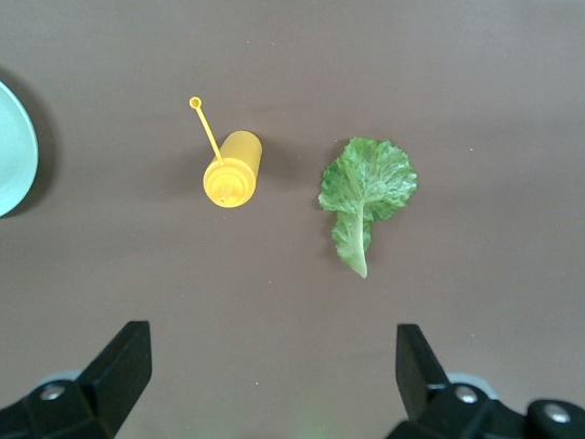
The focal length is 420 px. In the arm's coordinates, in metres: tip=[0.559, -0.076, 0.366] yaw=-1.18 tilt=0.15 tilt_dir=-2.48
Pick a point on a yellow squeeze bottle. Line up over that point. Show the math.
Yellow squeeze bottle: at (231, 173)
Spot straight below the gripper: (280, 152)
Error right in the picture ≈ -0.043 m
Error up in the picture ≈ 0.011 m (measured in the arm's xy plane; from this camera angle, the point appears below the landing spot)
Picture right, in the arm's axes = (cos(yaw), sin(yaw)) = (cos(-1.18), sin(-1.18)) = (0.381, -0.925)
Picture up, in the arm's axes = (-sin(yaw), cos(yaw)) = (0.925, 0.381)
Move = error right * picture right + error up * picture up = -0.043 * (0.381, -0.925) + 0.011 * (0.925, 0.381) = (-0.006, 0.044) m
Target = tip + move = (0.559, -0.076) + (-0.006, 0.044) = (0.553, -0.032) m
Distance to move = sqrt((-0.006)^2 + 0.044^2) = 0.044 m
Lined up to begin with (within 0.02 m)? 0.044 >= 0.02, so no
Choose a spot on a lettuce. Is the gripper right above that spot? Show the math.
Lettuce: at (371, 181)
Spot straight below the gripper: (280, 152)
Error right in the picture ≈ 0.109 m
Error up in the picture ≈ -0.035 m
Picture right, in the arm's axes = (cos(yaw), sin(yaw)) = (cos(-1.18), sin(-1.18)) = (0.381, -0.925)
Picture up, in the arm's axes = (-sin(yaw), cos(yaw)) = (0.925, 0.381)
Move = error right * picture right + error up * picture up = 0.109 * (0.381, -0.925) + (-0.035) * (0.925, 0.381) = (0.009, -0.114) m
Target = tip + move = (0.559, -0.076) + (0.009, -0.114) = (0.568, -0.190) m
Distance to move = sqrt(0.009^2 + (-0.114)^2) = 0.114 m
Lined up (within 0.02 m)? 0.114 >= 0.02, so no
